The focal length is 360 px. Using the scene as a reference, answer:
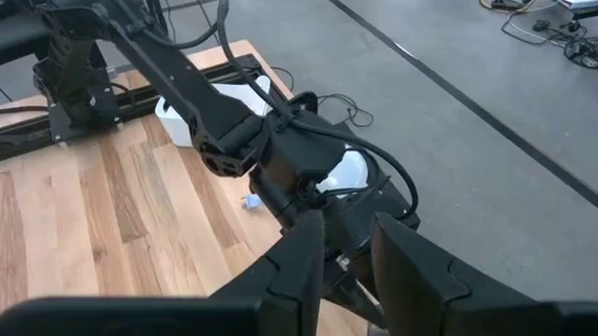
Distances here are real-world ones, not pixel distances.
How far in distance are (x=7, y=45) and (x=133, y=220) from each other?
592 millimetres

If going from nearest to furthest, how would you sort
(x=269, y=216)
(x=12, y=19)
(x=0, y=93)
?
(x=269, y=216), (x=0, y=93), (x=12, y=19)

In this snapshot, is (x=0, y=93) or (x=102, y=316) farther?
(x=0, y=93)

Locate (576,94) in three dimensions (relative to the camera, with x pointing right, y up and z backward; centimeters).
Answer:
(176.4, 46.9, -218.4)

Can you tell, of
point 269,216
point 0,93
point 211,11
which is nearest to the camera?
point 269,216

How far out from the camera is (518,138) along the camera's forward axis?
1944 mm

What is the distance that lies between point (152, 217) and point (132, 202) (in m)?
0.052

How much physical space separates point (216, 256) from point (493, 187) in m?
1.594

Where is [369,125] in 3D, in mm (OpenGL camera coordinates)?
(404, 246, -2036)

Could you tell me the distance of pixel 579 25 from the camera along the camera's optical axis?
271.6 centimetres

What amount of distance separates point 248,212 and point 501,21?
3076 millimetres

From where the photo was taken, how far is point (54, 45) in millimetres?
577

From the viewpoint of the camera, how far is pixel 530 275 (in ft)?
4.651

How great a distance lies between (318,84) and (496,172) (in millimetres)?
1161

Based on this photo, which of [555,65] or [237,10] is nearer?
[555,65]

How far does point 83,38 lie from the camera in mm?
425

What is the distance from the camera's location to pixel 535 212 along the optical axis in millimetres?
1618

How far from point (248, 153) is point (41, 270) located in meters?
0.411

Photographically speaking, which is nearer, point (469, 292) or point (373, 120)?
point (469, 292)

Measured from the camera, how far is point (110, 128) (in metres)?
0.743

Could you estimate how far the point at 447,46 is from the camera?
2565 mm

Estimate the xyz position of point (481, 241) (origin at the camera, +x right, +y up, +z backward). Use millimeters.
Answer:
(797, -321, -1528)

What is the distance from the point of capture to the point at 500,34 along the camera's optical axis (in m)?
2.675
